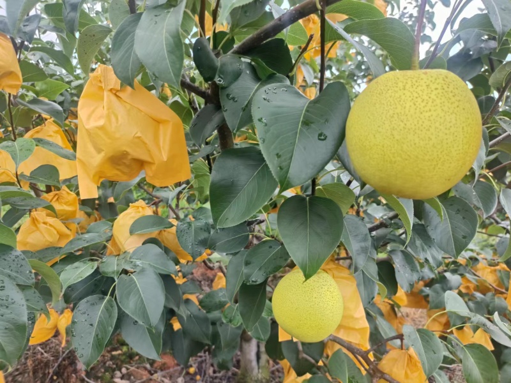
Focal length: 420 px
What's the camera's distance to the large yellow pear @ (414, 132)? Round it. Approximately 0.30 meters.
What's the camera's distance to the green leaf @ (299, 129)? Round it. Approximately 0.33 meters.
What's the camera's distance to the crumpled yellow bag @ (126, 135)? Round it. Approximately 0.44 meters.
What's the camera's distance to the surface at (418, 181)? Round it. Approximately 0.31 meters.
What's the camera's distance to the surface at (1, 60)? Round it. Approximately 0.58 meters.
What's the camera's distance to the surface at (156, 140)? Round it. Approximately 0.46 meters.
